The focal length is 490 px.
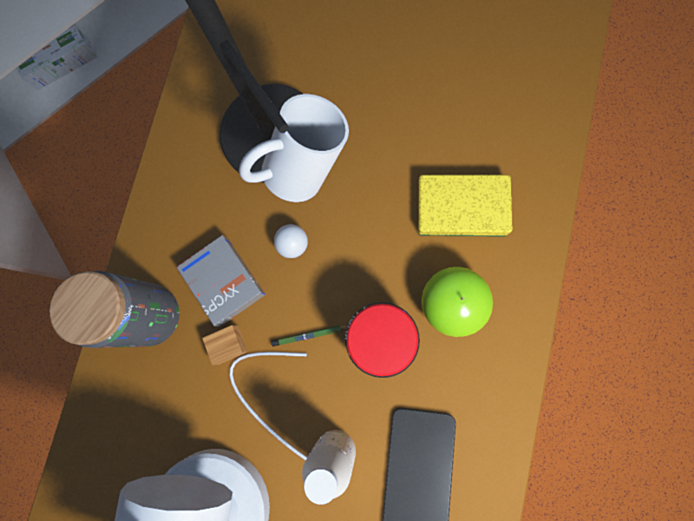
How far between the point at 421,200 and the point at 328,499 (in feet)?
1.168

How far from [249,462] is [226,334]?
0.518 feet

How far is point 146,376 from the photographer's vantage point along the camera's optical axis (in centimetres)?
63.3

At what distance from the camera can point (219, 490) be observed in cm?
49.6

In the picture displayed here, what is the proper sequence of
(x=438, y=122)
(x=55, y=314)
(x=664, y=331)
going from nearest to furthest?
(x=55, y=314) < (x=438, y=122) < (x=664, y=331)

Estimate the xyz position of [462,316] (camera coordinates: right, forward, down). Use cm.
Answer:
(12.9, 54.7, 6.2)

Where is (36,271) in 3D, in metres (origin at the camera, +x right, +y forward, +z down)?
(-0.761, 1.204, 0.027)

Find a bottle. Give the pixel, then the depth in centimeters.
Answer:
[329, 466], 47.4 centimeters

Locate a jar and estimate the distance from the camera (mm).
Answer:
[382,339], 526 mm

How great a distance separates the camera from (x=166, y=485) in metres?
0.488

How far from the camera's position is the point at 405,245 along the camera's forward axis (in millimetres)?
638

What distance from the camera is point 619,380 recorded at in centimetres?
120.5

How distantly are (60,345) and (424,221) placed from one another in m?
1.147

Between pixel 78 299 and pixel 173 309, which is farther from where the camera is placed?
pixel 173 309

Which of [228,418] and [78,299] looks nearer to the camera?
[78,299]

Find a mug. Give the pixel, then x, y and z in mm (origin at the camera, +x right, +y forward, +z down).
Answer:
(296, 161), at (-46, 450, -90)

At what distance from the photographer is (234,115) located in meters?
0.669

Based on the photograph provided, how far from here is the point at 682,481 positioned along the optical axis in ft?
3.805

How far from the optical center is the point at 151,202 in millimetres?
672

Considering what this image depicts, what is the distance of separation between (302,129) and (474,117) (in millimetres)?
274
